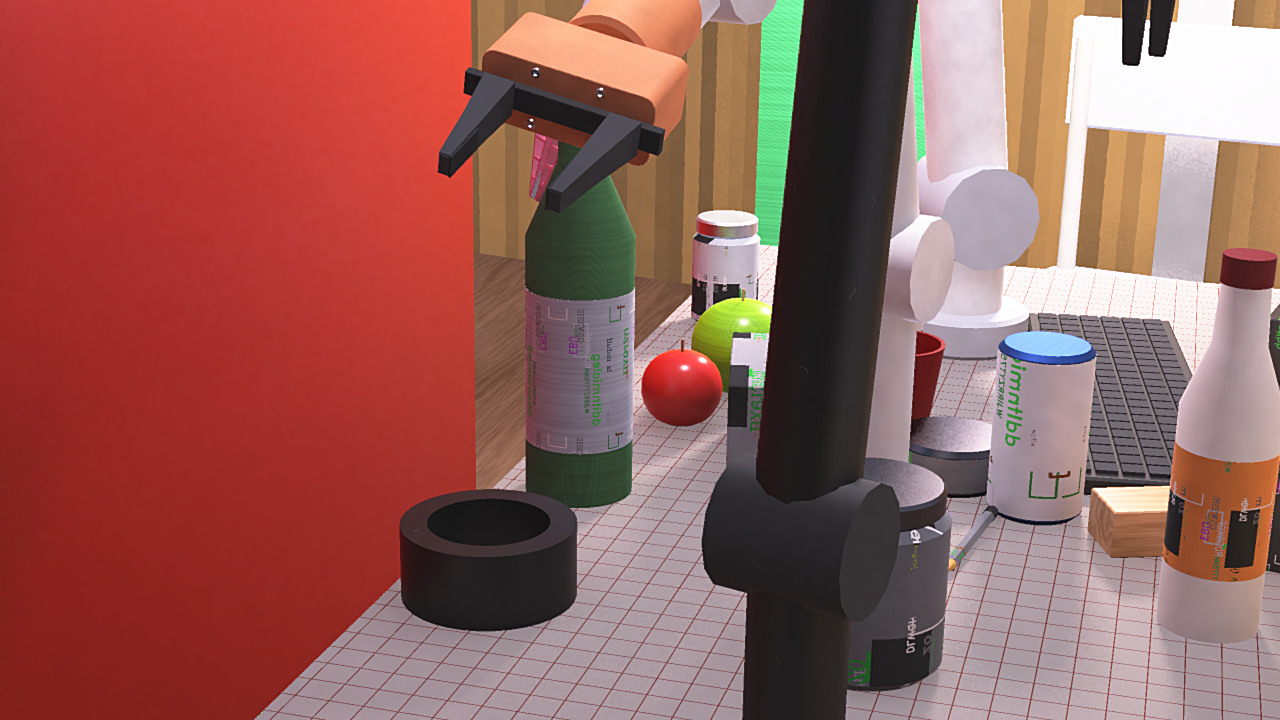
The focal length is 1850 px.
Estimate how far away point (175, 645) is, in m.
1.565
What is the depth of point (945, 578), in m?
1.040
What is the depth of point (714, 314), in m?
1.513
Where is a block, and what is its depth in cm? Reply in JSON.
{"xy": [1129, 520], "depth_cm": 121.5}
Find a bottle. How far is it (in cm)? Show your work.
Location: (580, 347)
Edge pixels: (525, 324), (634, 324)
Apparent size = 634 − 525 = 109 px
Physical size ≈ 7.5 cm
Distance from the camera = focal length × physical size ÷ apparent size = 1850 × 7.5 ÷ 109 = 127.3 cm
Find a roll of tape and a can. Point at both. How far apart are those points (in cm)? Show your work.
Roll of tape: pixel (488, 573), depth ≈ 109.2 cm
Can: pixel (1040, 427), depth ≈ 125.1 cm
Gap across the image ≈ 36.8 cm
Depth gap = 125.1 − 109.2 = 15.9 cm
Total distance = √(gap across the image² + depth gap²) = √(36.8² + 15.9²) = 40.1 cm
